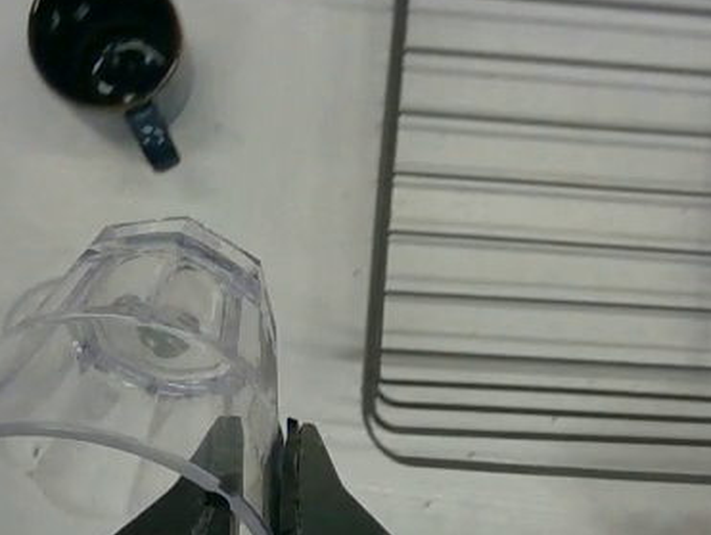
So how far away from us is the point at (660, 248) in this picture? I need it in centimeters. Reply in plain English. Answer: The estimated depth of the point at (660, 248) from the camera is 42.5 cm.
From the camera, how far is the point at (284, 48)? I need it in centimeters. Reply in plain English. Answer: The point at (284, 48) lies at roughly 40.1 cm from the camera.
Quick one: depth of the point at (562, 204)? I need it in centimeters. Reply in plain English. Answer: The distance from the camera to the point at (562, 204) is 41.9 cm.
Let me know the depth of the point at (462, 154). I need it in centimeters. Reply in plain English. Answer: The camera depth at the point at (462, 154) is 41.2 cm.
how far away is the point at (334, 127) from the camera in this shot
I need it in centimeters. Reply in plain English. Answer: From where the picture was taken, the point at (334, 127) is about 40.4 cm away.
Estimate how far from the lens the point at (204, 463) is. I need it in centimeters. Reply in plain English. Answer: The depth of the point at (204, 463) is 11.3 cm.
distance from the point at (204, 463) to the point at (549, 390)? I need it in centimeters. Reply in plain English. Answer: The segment joining the point at (204, 463) and the point at (549, 390) has a length of 33.4 cm.
